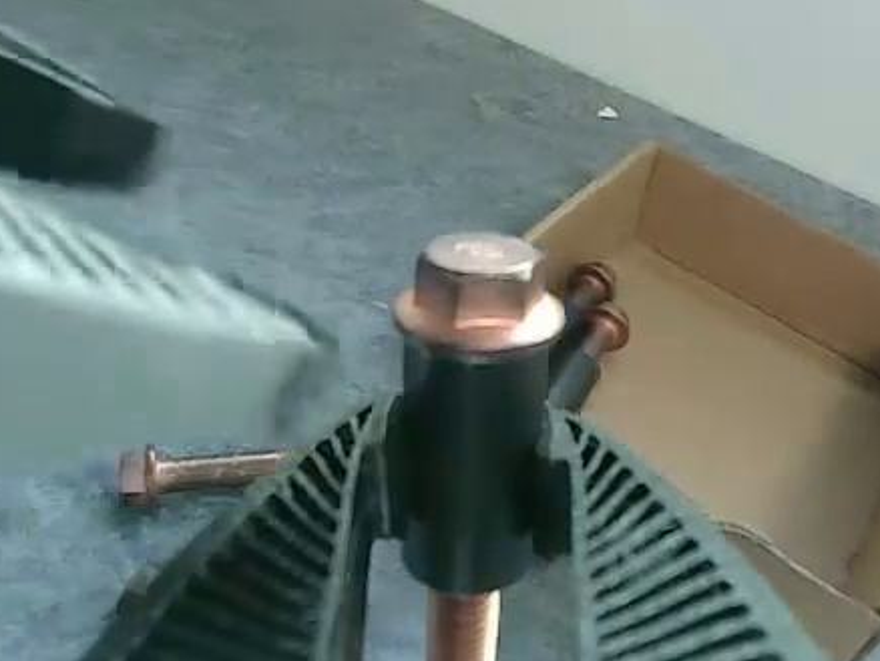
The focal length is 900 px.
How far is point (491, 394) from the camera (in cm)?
11.0
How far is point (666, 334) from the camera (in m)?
0.372
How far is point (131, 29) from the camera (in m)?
0.478
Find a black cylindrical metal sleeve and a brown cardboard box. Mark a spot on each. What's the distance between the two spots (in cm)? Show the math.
Black cylindrical metal sleeve: at (471, 410), depth ~ 11.1 cm
Brown cardboard box: at (792, 380), depth ~ 36.6 cm
Gap across the image ~ 11.9 cm
Depth gap = 36.6 - 11.1 = 25.5 cm
Distance = sqrt(gap across the image**2 + depth gap**2) = sqrt(11.9**2 + 25.5**2) = 28.1 cm
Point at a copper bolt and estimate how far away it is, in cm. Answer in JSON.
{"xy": [463, 621], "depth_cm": 12.6}
